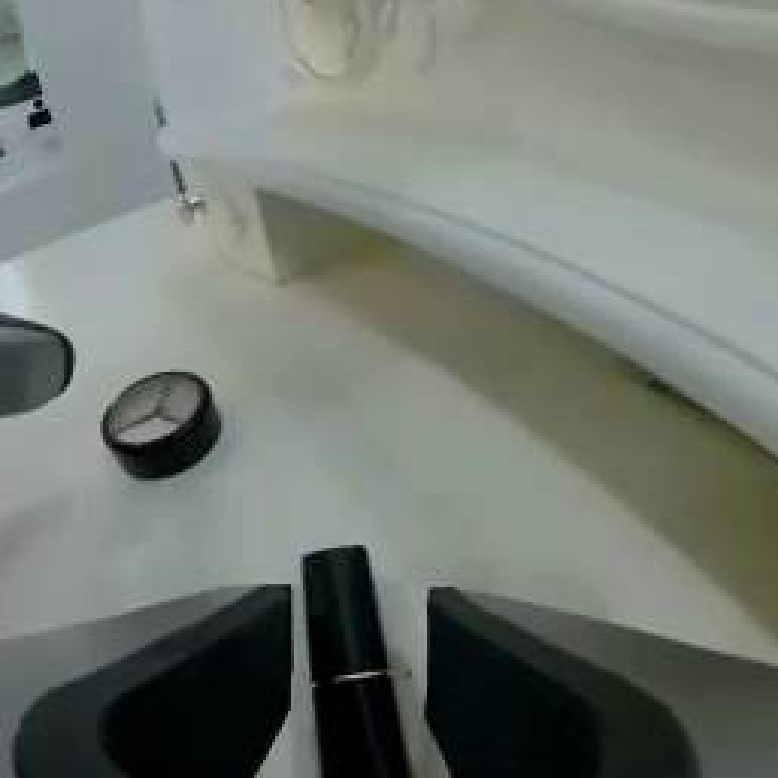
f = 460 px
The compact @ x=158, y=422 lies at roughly 17.9 cm from the camera.
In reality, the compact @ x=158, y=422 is 4.8 cm wide.
